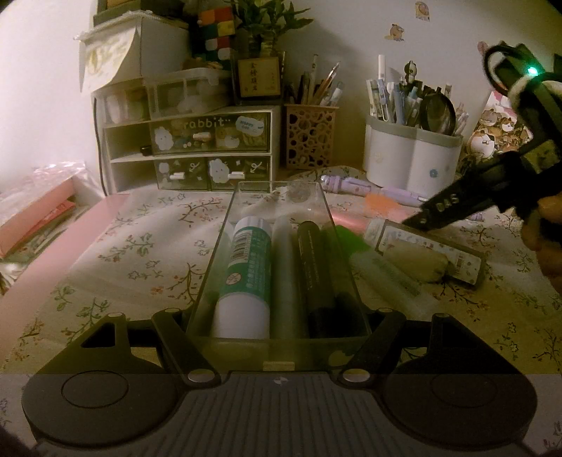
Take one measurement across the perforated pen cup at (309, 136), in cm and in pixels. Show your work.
Physical size ≈ 6.9 cm
Endpoints: (286, 136), (333, 138)
Apparent size = √((333 − 286)² + (138 − 136)²) = 47 px
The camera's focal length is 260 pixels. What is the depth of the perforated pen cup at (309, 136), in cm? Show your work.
Distance from the camera = focal length × physical size / apparent size = 260 × 6.9 / 47 = 38.2 cm
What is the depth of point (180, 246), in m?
0.216
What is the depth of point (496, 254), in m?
0.208
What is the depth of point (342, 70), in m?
0.353
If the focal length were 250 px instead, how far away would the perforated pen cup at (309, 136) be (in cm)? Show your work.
Distance from the camera = focal length × physical size / apparent size = 250 × 6.9 / 47 = 36.7 cm
